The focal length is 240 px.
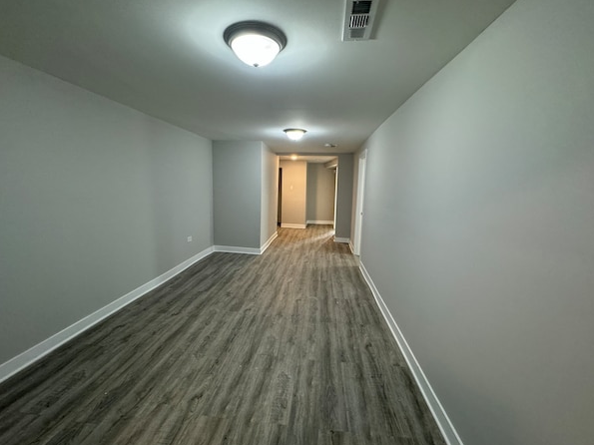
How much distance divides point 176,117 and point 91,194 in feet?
4.75

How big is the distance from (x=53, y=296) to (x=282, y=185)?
6517 mm

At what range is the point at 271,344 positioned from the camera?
94.2 inches

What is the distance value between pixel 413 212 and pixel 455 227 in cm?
68

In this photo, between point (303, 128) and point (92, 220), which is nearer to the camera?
point (92, 220)

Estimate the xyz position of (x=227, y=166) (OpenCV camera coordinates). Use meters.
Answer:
(-1.48, -1.21, 5.18)

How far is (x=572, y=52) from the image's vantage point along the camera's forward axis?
2.61 feet

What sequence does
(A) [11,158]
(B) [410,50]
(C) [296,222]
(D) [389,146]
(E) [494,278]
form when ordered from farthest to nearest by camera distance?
(C) [296,222] > (D) [389,146] > (A) [11,158] > (B) [410,50] > (E) [494,278]

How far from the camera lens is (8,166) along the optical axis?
6.10 feet

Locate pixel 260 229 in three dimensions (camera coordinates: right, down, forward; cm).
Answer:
(-79, 16, 529)

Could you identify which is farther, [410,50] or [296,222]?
[296,222]

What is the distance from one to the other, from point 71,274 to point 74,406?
1206mm

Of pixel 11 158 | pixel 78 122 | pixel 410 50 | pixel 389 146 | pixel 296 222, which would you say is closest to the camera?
pixel 410 50

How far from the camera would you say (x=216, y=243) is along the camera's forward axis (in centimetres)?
551

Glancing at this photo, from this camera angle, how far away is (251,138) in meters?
4.69

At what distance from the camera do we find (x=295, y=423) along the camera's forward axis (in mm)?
1594

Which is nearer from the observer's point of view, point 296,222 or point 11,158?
point 11,158

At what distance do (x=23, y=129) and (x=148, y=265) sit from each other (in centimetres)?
203

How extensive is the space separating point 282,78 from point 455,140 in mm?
1349

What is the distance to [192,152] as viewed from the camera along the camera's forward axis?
173 inches

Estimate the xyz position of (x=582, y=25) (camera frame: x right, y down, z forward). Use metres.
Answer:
(0.95, -0.65, 0.77)

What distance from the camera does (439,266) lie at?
1.66 m

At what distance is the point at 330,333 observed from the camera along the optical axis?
2572 mm
